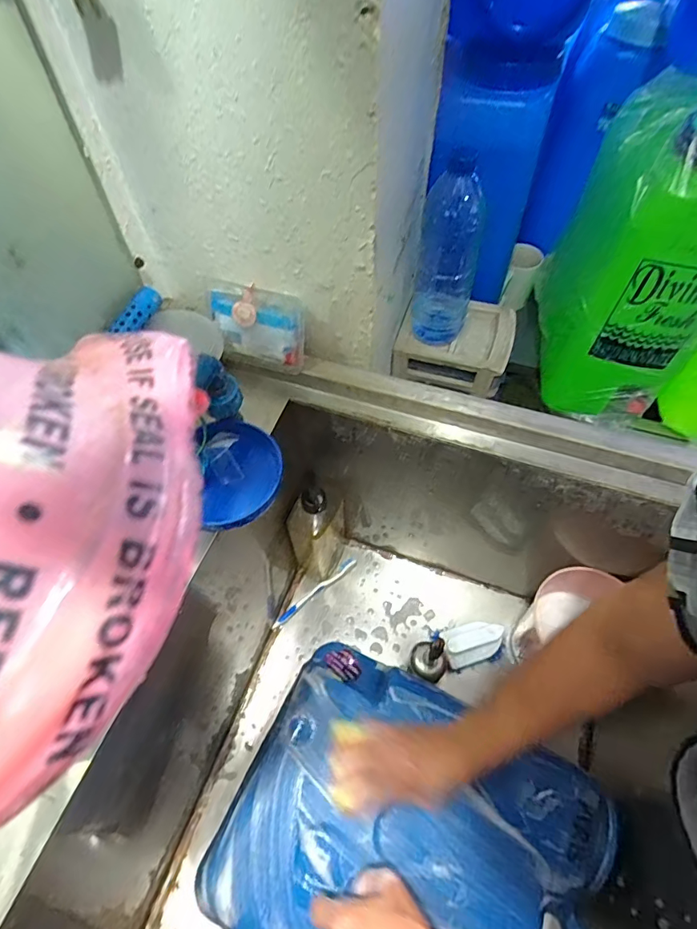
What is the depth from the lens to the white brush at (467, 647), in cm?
73.4
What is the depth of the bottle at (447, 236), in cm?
59.7
